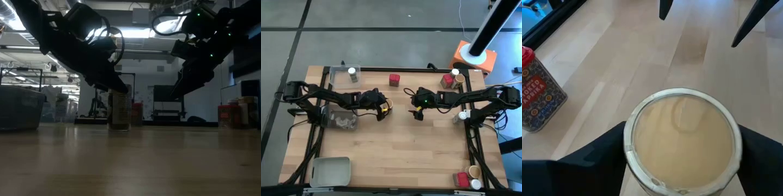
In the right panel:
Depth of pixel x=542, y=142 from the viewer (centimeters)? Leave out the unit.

21.0

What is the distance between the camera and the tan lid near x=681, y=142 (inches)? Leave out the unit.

3.3

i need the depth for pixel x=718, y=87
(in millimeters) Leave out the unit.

239

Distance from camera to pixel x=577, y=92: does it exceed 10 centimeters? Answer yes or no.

yes

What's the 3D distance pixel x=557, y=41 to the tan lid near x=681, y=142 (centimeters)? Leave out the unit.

33.1

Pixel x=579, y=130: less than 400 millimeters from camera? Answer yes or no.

yes

